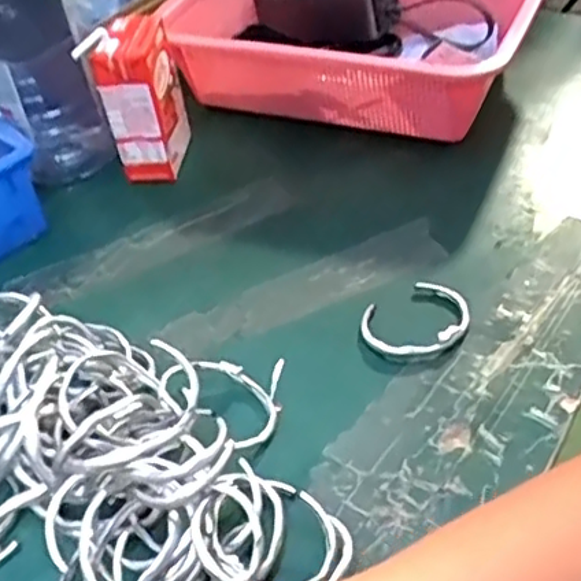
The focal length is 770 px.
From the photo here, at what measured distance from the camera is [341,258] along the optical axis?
1.709ft

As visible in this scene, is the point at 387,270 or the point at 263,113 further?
the point at 263,113

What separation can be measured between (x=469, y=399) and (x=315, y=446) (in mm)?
88

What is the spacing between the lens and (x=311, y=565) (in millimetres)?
363

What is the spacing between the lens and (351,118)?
599 mm

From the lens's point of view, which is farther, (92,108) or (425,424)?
(92,108)

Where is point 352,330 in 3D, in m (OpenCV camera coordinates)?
(0.038, 0.025, 0.466)

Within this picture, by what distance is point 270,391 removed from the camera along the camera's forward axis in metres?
0.440

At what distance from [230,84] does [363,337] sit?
263mm

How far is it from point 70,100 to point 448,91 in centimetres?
29.0

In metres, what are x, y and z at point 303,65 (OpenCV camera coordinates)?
(0.010, -0.168, 0.573)

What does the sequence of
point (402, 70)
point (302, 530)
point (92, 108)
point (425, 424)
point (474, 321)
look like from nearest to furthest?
point (302, 530), point (425, 424), point (474, 321), point (402, 70), point (92, 108)

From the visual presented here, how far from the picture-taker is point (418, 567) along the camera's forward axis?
0.284 metres

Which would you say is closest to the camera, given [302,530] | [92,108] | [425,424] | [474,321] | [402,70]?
[302,530]

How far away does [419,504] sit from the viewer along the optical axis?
380 millimetres

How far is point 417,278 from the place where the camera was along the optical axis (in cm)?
49.1

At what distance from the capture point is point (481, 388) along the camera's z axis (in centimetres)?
42.5

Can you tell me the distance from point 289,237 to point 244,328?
9.3 cm

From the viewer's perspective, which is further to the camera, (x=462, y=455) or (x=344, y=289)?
(x=344, y=289)

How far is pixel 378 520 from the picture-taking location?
37.6 centimetres

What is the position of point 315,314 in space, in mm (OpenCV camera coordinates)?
(16, 15, 480)

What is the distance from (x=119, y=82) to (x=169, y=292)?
0.510ft

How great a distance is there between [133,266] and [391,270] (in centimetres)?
17.8
